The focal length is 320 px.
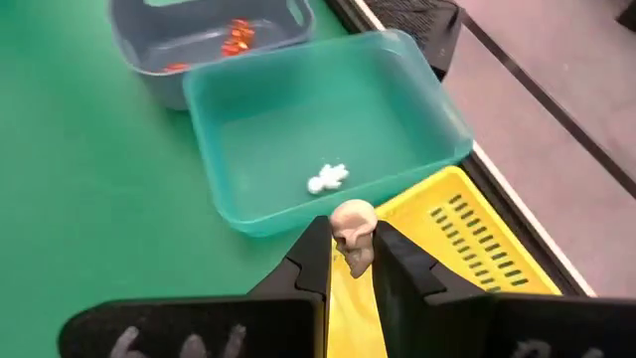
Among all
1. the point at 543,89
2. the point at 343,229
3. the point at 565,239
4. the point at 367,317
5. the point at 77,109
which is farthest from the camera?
the point at 543,89

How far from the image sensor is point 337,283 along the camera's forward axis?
0.228 m

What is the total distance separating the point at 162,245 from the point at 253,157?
98mm

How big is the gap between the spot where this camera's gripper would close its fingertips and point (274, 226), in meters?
0.126

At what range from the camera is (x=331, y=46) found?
26.4 centimetres

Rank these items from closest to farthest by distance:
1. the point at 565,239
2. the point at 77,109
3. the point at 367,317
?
1. the point at 367,317
2. the point at 77,109
3. the point at 565,239

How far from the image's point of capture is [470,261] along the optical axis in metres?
0.239

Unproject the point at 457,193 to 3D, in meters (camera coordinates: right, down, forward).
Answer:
(0.100, 0.009, 0.231)

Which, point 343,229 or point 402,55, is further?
point 402,55

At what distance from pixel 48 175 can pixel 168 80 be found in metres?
0.122

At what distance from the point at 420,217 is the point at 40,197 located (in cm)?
29.4

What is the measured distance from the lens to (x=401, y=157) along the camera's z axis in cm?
28.8

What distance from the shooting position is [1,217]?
9.22 inches

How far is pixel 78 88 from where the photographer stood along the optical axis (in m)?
0.285

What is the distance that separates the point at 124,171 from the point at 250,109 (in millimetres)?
115

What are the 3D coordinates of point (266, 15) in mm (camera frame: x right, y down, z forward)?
(-55, -177, 344)

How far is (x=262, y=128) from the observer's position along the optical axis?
0.943 ft

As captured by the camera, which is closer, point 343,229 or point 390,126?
point 343,229

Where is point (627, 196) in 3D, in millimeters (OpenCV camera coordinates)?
(1189, 62, 1224)

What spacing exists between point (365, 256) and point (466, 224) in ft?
0.551

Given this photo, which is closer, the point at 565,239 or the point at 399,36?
the point at 399,36

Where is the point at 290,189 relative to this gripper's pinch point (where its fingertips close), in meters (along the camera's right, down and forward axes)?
(-0.034, -0.011, 0.158)

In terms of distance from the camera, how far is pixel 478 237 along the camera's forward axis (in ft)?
0.762

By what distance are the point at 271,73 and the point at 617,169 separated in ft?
5.227

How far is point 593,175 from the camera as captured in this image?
1.243 m

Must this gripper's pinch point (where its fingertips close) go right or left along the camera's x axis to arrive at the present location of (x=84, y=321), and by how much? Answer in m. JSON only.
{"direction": "left", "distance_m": 0.037}

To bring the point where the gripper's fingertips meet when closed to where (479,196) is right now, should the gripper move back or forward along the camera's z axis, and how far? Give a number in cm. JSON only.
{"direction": "forward", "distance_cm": 11.6}
